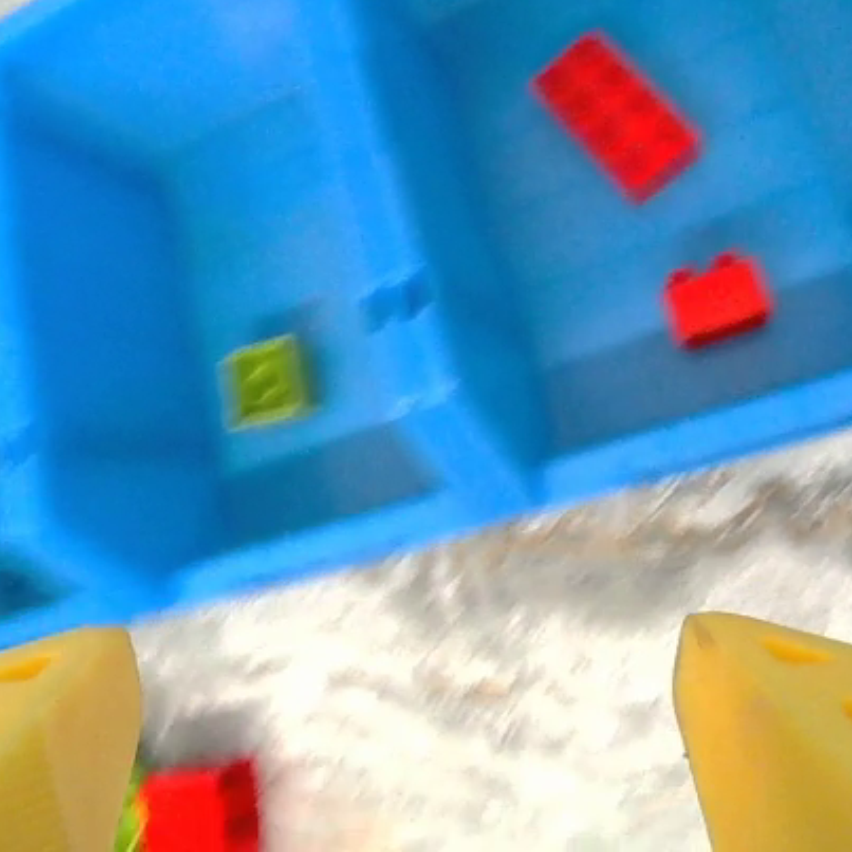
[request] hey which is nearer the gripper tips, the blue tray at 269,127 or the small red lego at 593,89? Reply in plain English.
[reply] That's the small red lego.
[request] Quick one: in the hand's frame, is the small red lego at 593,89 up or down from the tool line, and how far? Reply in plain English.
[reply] It's 1.0 inches up.
